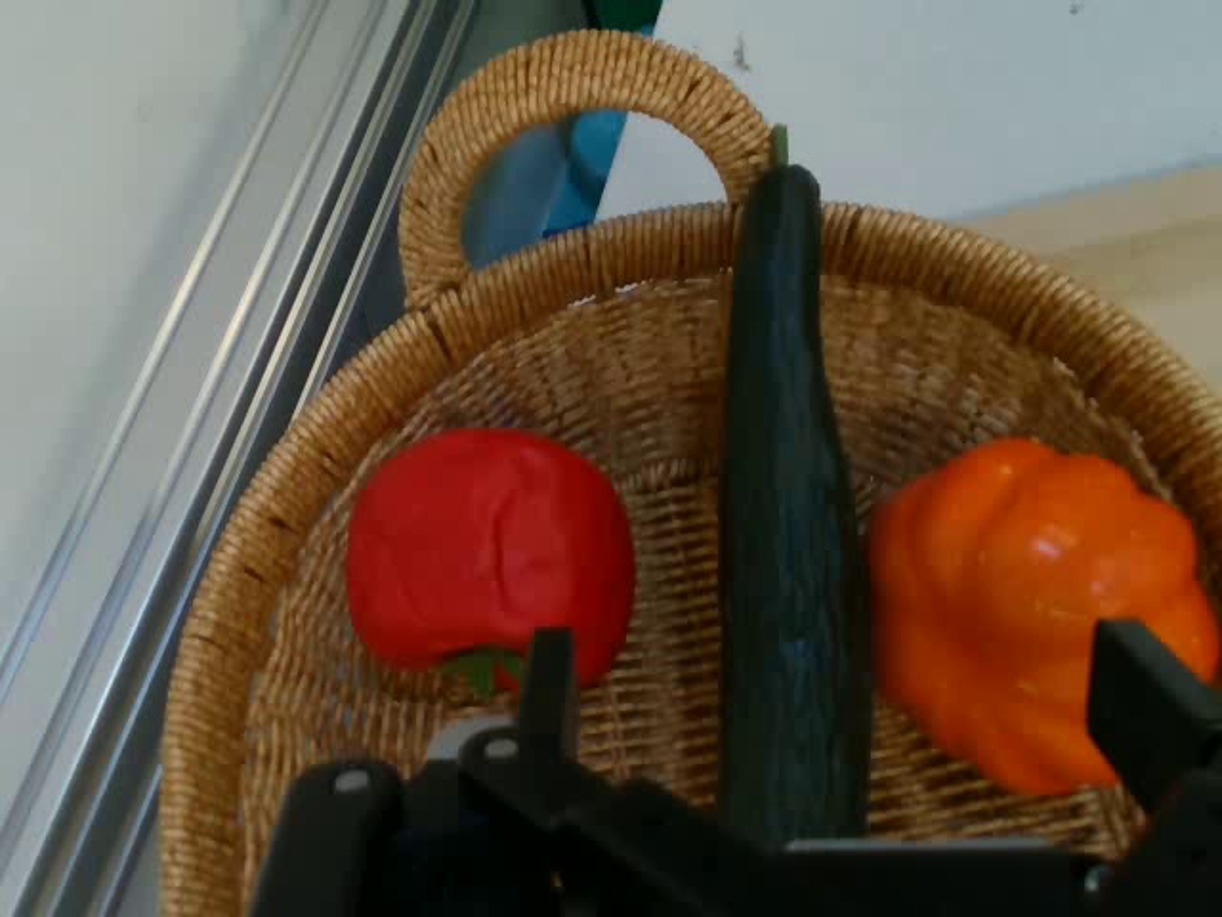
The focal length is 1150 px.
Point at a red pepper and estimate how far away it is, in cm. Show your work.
Position in the image: (489, 551)
Edge pixels: (347, 539), (633, 564)
Apparent size = sqrt((633 - 347)**2 + (564 - 539)**2) = 287 px
Physical size ~ 7.4 cm
Distance from the camera = focal length * physical size / apparent size = 1150 * 7.4 / 287 = 29.7 cm
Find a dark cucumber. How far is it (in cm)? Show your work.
Position in the image: (787, 518)
Edge pixels: (724, 485), (850, 485)
Apparent size = 850 - 724 = 126 px
Physical size ~ 2.9 cm
Distance from the camera = focal length * physical size / apparent size = 1150 * 2.9 / 126 = 26.5 cm
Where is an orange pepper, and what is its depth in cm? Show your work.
Position in the image: (1032, 602)
Edge pixels: (922, 729), (1139, 490)
Apparent size = sqrt((1139 - 922)**2 + (729 - 490)**2) = 323 px
Physical size ~ 7.4 cm
Distance from the camera = focal length * physical size / apparent size = 1150 * 7.4 / 323 = 26.3 cm
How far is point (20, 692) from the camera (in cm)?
42.1
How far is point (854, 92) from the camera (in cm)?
42.6
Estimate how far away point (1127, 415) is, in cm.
27.4
